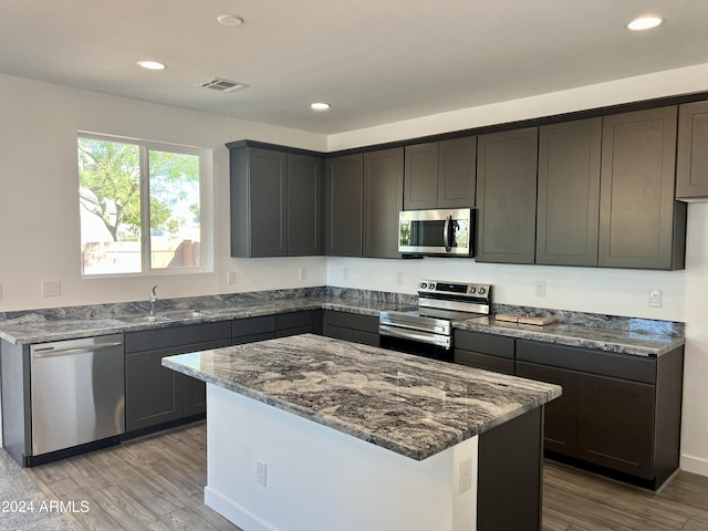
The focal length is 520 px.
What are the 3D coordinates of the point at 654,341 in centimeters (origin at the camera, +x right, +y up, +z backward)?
(183, -46, -318)

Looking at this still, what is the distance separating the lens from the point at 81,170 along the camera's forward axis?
401cm

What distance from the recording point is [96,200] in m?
4.09

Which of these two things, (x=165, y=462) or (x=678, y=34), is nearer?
(x=678, y=34)

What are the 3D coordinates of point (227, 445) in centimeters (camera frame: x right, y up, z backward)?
(-65, -93, -269)

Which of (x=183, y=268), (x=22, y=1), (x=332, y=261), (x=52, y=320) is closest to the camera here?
(x=22, y=1)

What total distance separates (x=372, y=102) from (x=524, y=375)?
7.81ft

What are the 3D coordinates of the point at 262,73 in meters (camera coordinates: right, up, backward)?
(-0.60, 1.26, -3.44)

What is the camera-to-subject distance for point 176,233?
180 inches

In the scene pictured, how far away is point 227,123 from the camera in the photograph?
15.6ft

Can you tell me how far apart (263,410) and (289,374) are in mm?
262

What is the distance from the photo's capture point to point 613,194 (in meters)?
3.35

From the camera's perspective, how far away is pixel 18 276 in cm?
364

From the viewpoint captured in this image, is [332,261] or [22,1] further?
[332,261]

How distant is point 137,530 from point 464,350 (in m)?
2.36

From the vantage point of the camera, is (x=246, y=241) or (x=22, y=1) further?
(x=246, y=241)

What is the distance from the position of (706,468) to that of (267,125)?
14.6 ft

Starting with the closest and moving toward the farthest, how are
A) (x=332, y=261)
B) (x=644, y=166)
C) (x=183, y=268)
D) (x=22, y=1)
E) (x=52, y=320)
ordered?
1. (x=22, y=1)
2. (x=644, y=166)
3. (x=52, y=320)
4. (x=183, y=268)
5. (x=332, y=261)

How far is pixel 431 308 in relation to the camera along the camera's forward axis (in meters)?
4.65

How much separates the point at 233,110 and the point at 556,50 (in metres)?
2.66

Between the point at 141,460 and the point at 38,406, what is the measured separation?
73cm

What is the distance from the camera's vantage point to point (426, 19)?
2.56 m

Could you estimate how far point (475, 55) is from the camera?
3.08m
